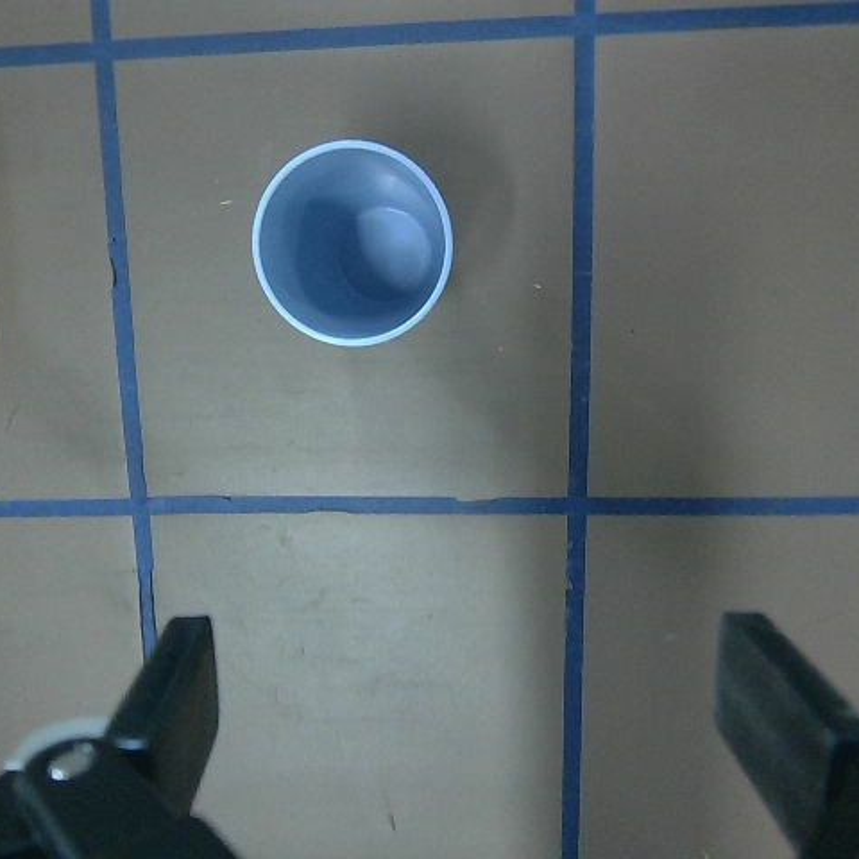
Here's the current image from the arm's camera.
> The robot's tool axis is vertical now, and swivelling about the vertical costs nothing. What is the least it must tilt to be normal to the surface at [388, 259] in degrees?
Approximately 1°.
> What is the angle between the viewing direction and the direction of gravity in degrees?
Approximately 11°.
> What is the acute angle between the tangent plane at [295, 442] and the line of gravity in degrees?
Approximately 90°.
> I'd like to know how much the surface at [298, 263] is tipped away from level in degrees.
Approximately 84°.
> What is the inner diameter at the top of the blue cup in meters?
Approximately 0.074 m.
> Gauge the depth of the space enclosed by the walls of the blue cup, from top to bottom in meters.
Approximately 0.097 m.
